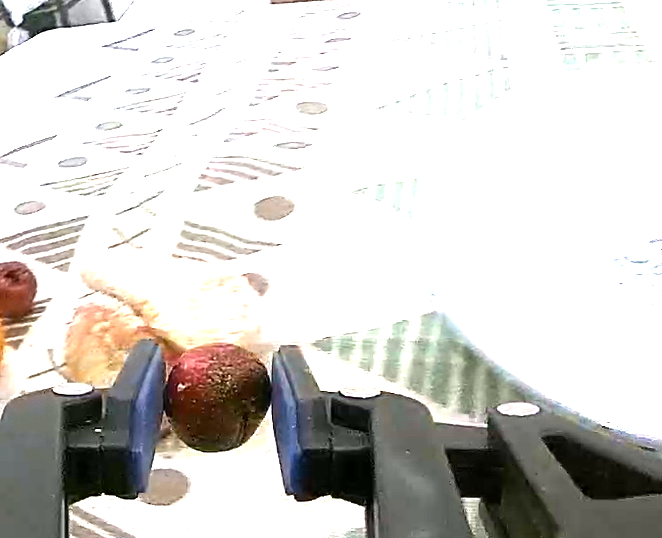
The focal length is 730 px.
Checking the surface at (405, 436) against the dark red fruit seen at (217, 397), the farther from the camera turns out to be the dark red fruit seen at (217, 397).
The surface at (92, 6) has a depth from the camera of 187 centimeters.
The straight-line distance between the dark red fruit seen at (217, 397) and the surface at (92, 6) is 201 centimeters.
